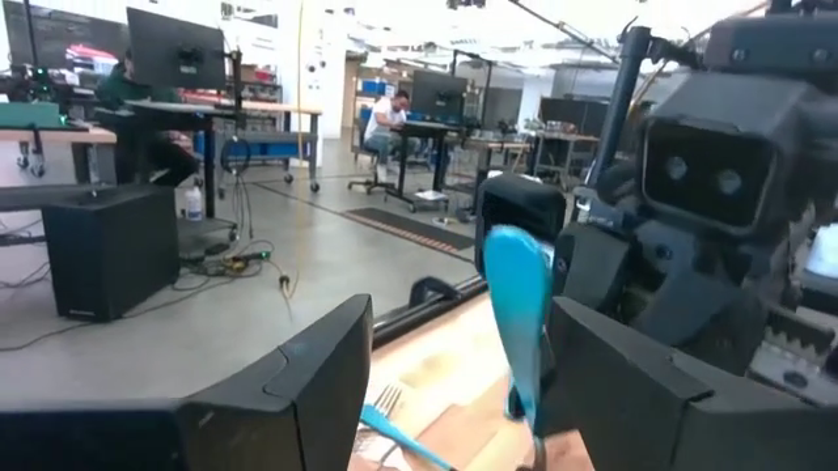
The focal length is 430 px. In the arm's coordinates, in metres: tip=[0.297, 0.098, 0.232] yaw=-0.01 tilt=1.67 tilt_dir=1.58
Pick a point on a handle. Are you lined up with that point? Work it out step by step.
Handle: at (515, 301)
Spot straight below the gripper: (462, 313)
Error right in the picture ≈ 0.012 m
Error up in the picture ≈ -0.005 m, after correcting for the viewing angle (in raw pixels, the point is above the landing spot)
Picture right, in the arm's axes = (cos(yaw), sin(yaw)) = (cos(-0.01), sin(-0.01)) = (1.000, -0.010)
Picture up, in the arm's axes = (-sin(yaw), cos(yaw)) = (0.010, 1.000)
Move = error right * picture right + error up * picture up = 0.012 * (1.000, -0.010) + (-0.005) * (0.010, 1.000) = (0.012, -0.005) m
Goal = tip + move = (0.297, 0.098) + (0.012, -0.005) = (0.309, 0.093) m
Distance to move = sqrt(0.012^2 + (-0.005)^2) = 0.013 m
Lined up (within 0.02 m)? 0.013 < 0.02, so yes
